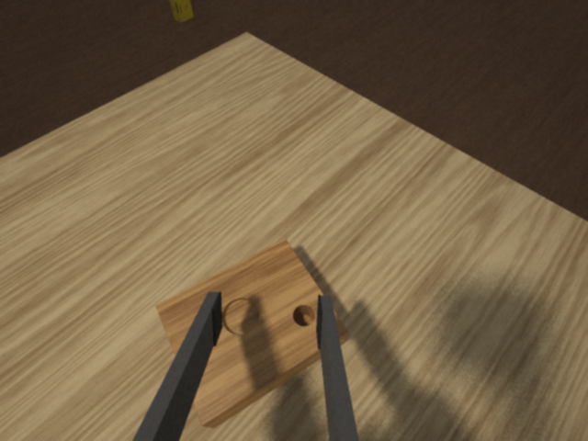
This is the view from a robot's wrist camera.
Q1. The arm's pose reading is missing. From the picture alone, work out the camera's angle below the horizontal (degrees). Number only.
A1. 57

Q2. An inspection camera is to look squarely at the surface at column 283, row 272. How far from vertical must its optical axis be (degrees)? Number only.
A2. 0

